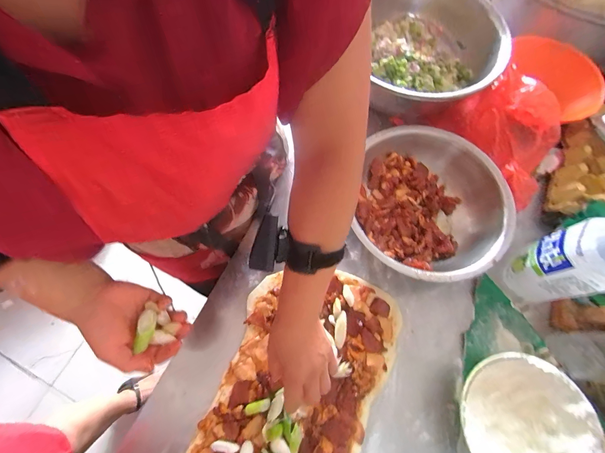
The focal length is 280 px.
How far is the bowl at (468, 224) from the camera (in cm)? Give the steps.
Edges: (351, 224), (516, 224)
Physical span ≈ 29.0 cm
Apparent span = 516 - 351 = 165 px
Depth = focal length × physical span / apparent span = 280 × 29.0 / 165 = 49.2 cm
